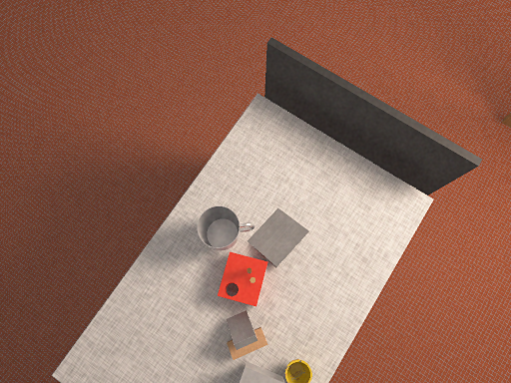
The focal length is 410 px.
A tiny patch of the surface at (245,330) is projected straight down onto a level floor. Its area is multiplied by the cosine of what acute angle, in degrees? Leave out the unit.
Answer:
44
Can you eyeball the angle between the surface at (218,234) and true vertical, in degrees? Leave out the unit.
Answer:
90
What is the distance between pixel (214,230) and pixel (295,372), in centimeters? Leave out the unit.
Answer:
40
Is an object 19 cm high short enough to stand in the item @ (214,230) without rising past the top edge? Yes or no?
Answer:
no
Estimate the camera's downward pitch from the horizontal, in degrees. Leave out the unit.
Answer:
76
